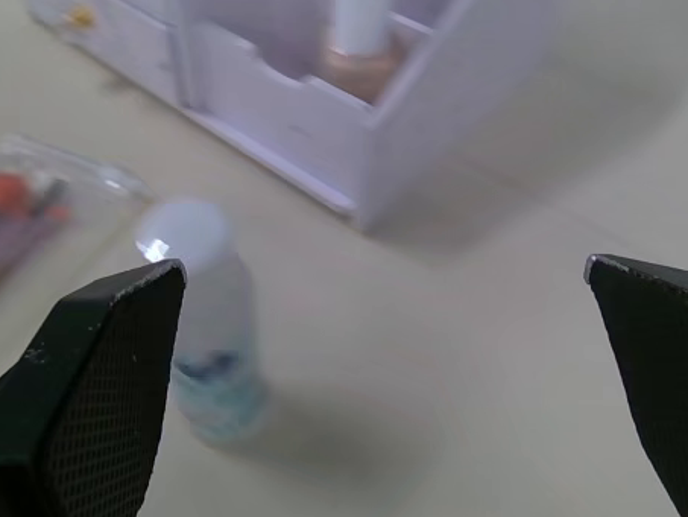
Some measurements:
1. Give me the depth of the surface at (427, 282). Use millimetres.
approximately 270 mm
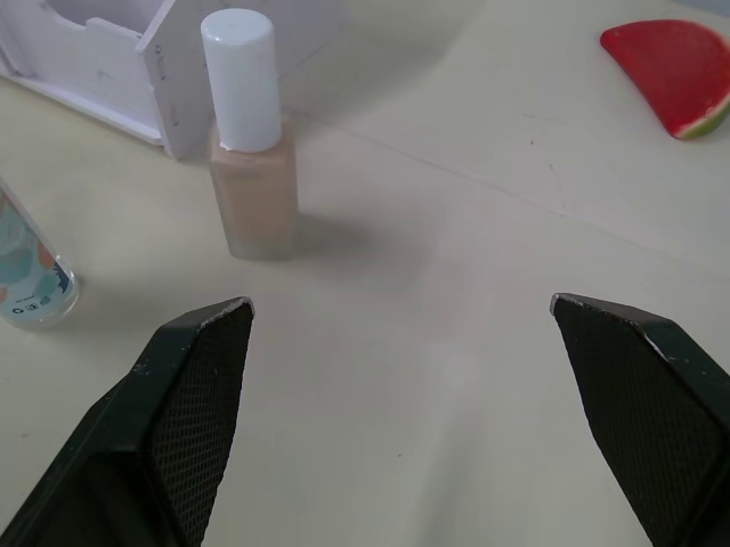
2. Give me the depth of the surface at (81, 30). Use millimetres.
approximately 220 mm
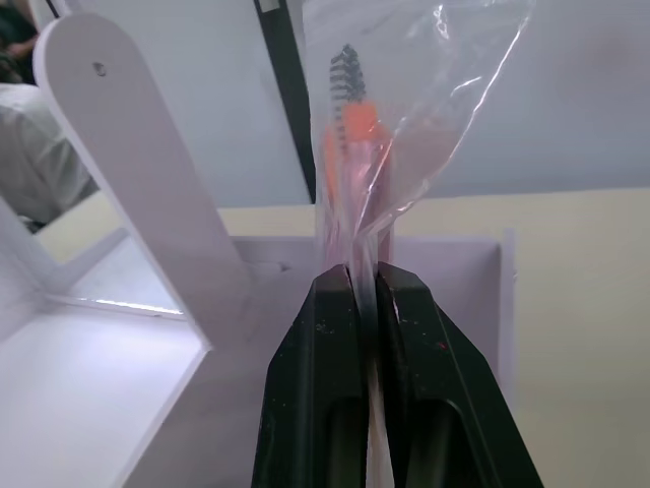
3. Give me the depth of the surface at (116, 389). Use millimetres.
approximately 169 mm
